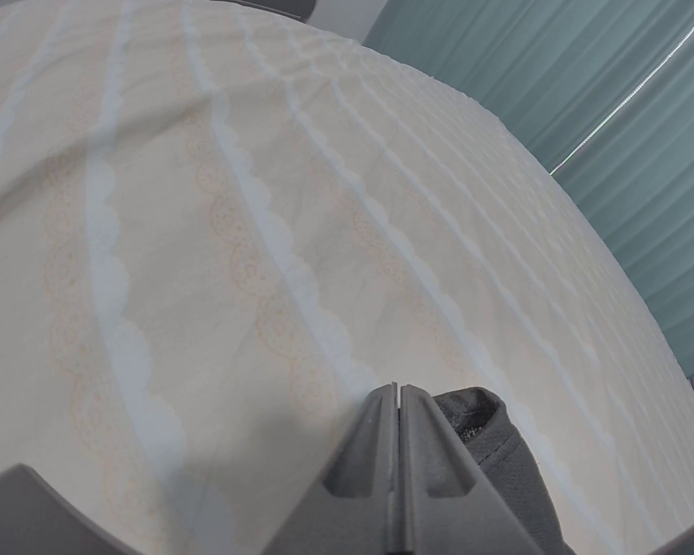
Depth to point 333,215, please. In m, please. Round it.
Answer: about 0.16 m
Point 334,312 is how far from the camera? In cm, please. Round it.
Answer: about 13 cm
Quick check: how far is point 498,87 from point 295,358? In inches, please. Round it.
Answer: about 63 in
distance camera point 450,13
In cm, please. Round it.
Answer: about 108 cm
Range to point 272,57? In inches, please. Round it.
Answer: about 10 in
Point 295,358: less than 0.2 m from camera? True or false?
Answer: true
